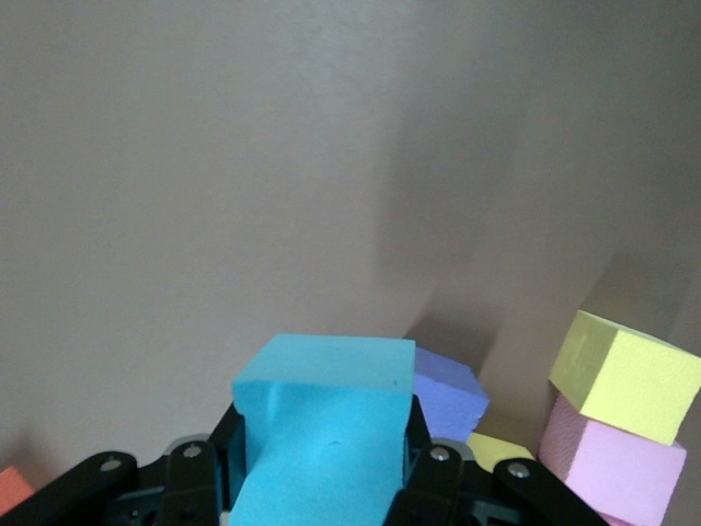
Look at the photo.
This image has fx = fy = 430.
Determine whether the blue block near (324, 423) or the purple block near (447, 395) is closer to the camera.
The blue block is the nearer one.

What's the depth to the spot at (336, 398), in mm?
About 130 millimetres.

Depth of the spot at (654, 381) from the viewer, in mm?
I'd estimate 267 millimetres.

I need the actual distance from the spot at (674, 60) to the blue block near (324, 423), not the on-screen one. In mm, please.
approx 344 millimetres

From where this photo was taken, how far away is the spot at (674, 60), in mm?
It's roughly 295 millimetres from the lens.

Looking at this photo, what's the depth of the spot at (333, 101), in mm?
That's 304 millimetres.

What's the range from the camera to the spot at (20, 220), in mm?
322 millimetres from the camera.

distance camera the spot at (636, 323)
In mm, please.
322 millimetres from the camera.

